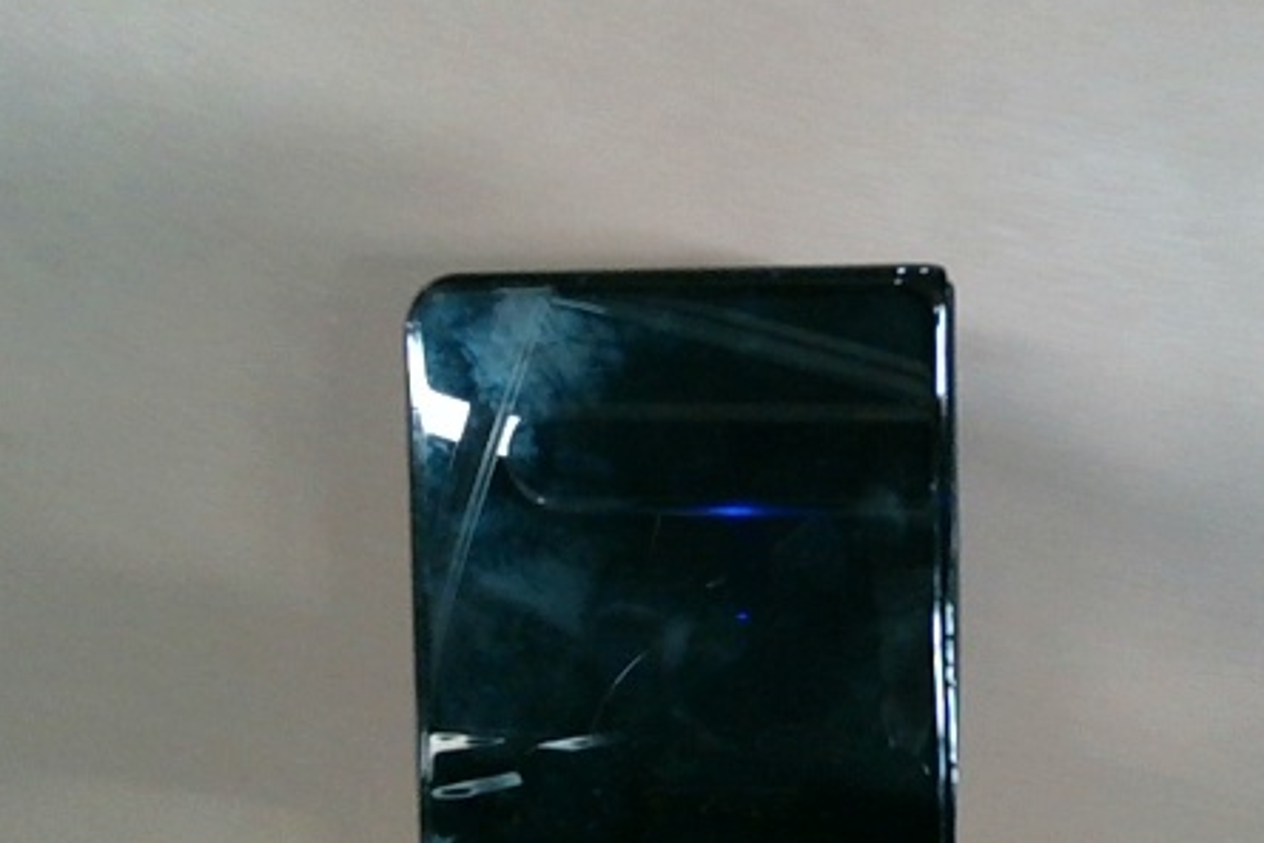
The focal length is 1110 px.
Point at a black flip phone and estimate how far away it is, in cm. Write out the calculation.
Pixel: (684, 474)
Edge pixels: (419, 712), (954, 708)
Span in the image = √((954 - 419)² + (712 - 708)²) = 535 px
Real span ≈ 6.9 cm
Depth = focal length × real span / span in the image = 1110 × 6.9 / 535 = 14.3 cm
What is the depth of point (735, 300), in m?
0.14
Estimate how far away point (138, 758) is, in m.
0.20
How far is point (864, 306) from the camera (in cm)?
13.8
